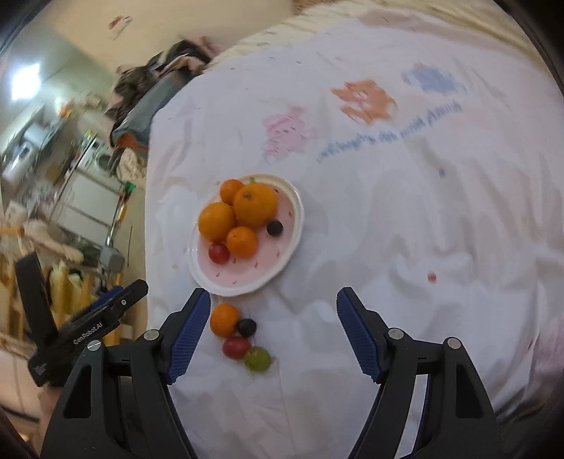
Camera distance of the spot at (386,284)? Approximately 19.8 centimetres.
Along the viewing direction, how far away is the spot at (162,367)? Approximately 6.0 centimetres.
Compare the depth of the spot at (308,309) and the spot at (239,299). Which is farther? The spot at (239,299).
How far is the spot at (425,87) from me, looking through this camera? Approximately 24.3 centimetres.
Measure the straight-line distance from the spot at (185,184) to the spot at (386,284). Approximately 42.5 centimetres.
